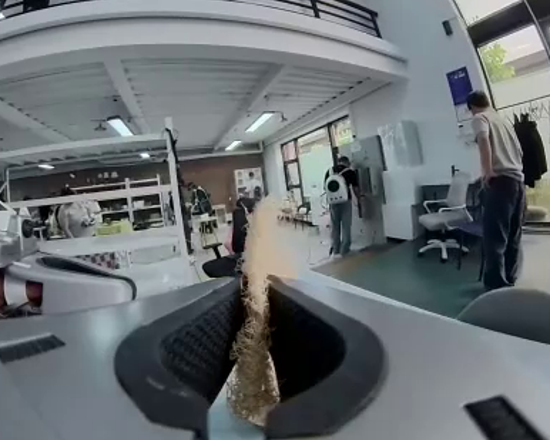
### I want to know how far the point at (411, 106) is from the camera.
2.62m

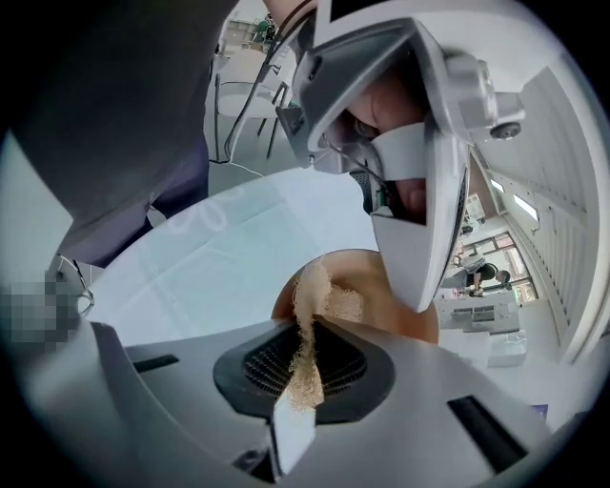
### I want to know how far the point at (302, 222) is from the camera.
0.33m

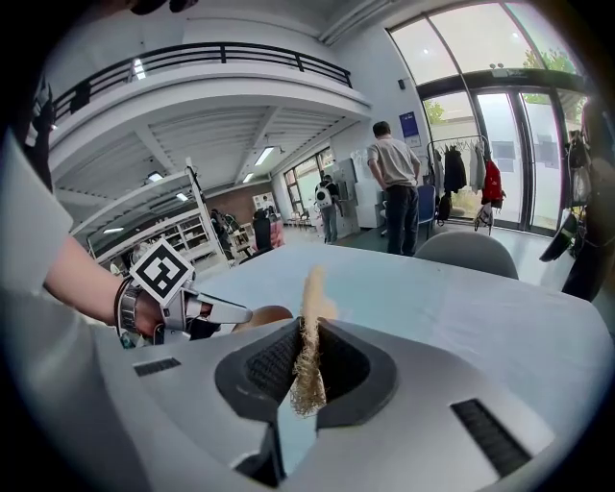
### I want to know how far the point at (412, 176) is from the camera.
1.15m

